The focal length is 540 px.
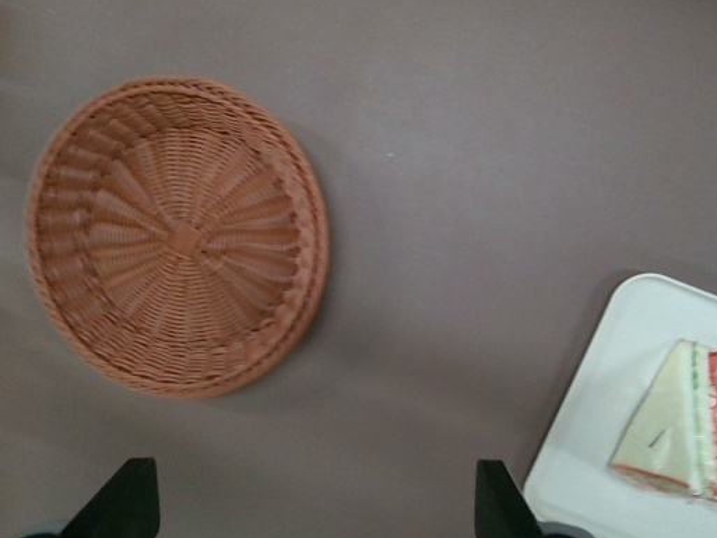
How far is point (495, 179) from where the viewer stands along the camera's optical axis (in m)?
0.507

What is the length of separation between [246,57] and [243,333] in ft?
0.868

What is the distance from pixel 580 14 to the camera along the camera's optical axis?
19.20 inches

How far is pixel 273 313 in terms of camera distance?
52.1cm

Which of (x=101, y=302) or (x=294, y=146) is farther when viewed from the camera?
(x=101, y=302)

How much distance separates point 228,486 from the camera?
0.565 m

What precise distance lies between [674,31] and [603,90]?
0.075m

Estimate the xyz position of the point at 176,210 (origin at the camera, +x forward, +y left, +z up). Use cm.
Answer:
(53.1, 17.7, 5.7)

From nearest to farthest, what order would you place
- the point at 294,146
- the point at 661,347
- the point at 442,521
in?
1. the point at 294,146
2. the point at 661,347
3. the point at 442,521

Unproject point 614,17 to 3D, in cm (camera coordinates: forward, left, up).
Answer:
(48.4, -22.6, 22.2)

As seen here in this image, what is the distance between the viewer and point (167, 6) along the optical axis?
53.2 cm

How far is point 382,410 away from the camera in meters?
0.538

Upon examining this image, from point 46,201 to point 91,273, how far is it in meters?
0.080

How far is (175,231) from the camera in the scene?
533mm

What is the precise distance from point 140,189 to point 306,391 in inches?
10.22

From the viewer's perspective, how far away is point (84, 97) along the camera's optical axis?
1.801ft

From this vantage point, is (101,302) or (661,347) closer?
(661,347)

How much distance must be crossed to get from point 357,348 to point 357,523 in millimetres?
186

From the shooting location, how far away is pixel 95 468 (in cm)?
58.2

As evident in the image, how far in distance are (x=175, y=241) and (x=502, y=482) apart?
0.466m

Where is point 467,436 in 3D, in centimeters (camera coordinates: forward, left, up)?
(53.0, -10.8, -16.7)

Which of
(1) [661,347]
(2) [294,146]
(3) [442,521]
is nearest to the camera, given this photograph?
(2) [294,146]

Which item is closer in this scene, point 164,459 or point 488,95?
point 488,95
